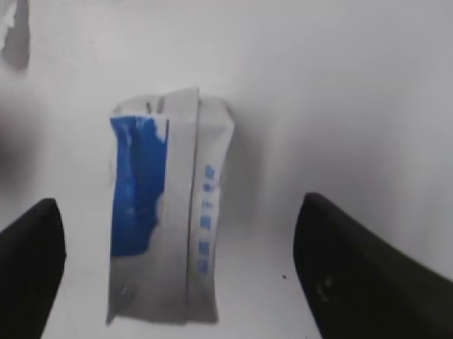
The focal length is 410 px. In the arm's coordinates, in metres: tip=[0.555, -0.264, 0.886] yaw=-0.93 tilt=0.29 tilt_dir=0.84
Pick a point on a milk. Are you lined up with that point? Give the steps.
Milk: at (166, 211)
Going straight down, the gripper lands at: (181, 227)
Offset right in the image ≈ -0.004 m
Offset up in the image ≈ 0.006 m
Image right, in the arm's axes = (cos(yaw), sin(yaw)) = (cos(-0.93), sin(-0.93)) = (0.598, -0.802)
Image up, in the arm's axes = (-sin(yaw), cos(yaw)) = (0.802, 0.598)
Move = offset right × image right + offset up × image up = -0.004 × (0.598, -0.802) + 0.006 × (0.802, 0.598) = (0.002, 0.007) m
Target = tip + move = (0.555, -0.264) + (0.002, 0.007) = (0.557, -0.257) m
Distance to move = √(0.002² + 0.007²) = 0.007 m
Lined up (within 0.02 m)? 0.007 < 0.02, so yes
